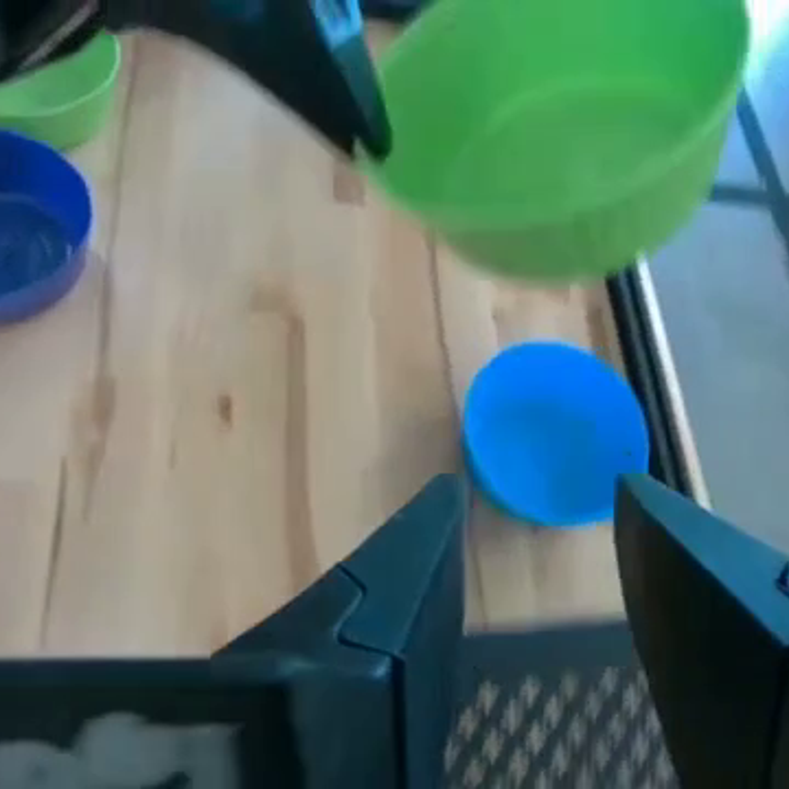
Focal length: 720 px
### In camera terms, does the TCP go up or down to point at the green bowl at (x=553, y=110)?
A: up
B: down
A

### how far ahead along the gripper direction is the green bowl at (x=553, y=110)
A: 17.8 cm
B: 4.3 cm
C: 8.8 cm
A

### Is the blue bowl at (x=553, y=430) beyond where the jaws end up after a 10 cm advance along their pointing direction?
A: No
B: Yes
B

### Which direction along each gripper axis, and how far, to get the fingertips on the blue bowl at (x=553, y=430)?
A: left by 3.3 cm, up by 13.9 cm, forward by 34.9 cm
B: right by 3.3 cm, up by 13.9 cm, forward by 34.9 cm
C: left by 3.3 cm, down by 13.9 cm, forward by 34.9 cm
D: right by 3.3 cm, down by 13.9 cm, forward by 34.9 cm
D

